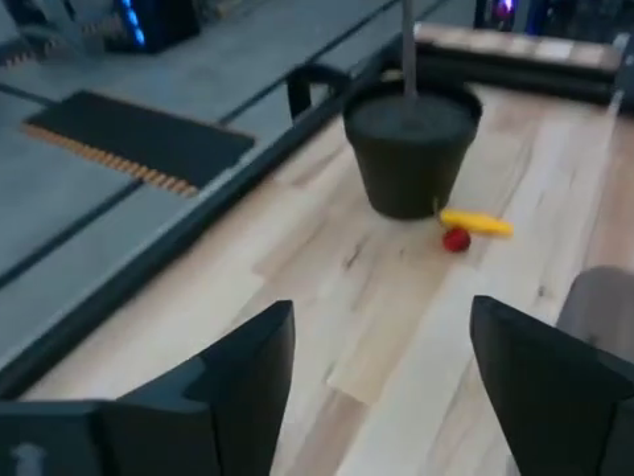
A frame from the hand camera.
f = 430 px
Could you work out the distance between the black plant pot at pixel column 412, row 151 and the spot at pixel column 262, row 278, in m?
Estimated: 0.171 m.
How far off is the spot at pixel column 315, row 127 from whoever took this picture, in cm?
It's about 55.4 cm away.
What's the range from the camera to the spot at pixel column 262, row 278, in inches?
I'd say 15.2 in.
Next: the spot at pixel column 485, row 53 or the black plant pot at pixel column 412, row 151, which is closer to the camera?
Going with the black plant pot at pixel column 412, row 151.
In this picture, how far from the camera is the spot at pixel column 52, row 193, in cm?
It's about 215.1 cm away.
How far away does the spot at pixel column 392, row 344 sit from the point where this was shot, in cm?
It's 32.3 cm away.
